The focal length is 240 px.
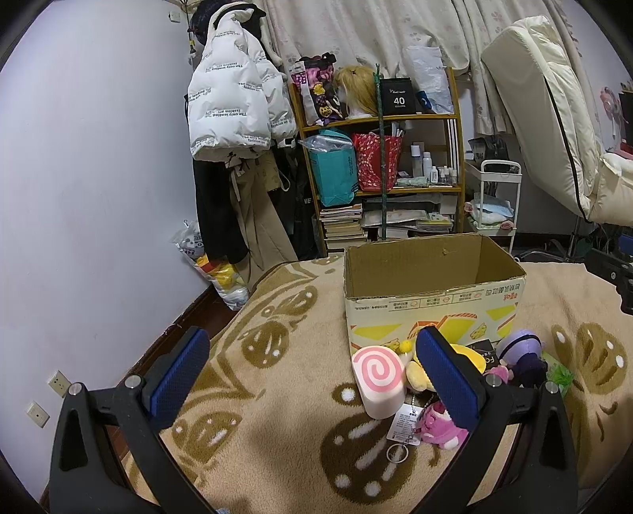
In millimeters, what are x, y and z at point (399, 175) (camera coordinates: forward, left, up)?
(1104, -427, 408)

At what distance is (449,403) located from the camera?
0.220 ft

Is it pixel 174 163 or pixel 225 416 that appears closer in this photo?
pixel 225 416

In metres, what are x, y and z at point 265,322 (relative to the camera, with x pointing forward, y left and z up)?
(0.423, 0.086, -0.116)

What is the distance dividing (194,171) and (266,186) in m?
0.33

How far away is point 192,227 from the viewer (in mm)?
1056

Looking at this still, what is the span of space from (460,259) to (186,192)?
3.887 ft

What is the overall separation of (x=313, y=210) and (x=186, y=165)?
699 millimetres

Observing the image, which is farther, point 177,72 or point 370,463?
point 177,72

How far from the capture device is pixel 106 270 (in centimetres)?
72.6

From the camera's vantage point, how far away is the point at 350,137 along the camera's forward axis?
94.7 centimetres

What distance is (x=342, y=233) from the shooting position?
1133 millimetres

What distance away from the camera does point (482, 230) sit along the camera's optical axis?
0.81 meters

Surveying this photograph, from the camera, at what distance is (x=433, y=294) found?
24.0 cm

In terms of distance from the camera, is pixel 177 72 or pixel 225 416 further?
pixel 177 72

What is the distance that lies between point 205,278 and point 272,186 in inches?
21.62

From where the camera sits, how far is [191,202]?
43.59 inches

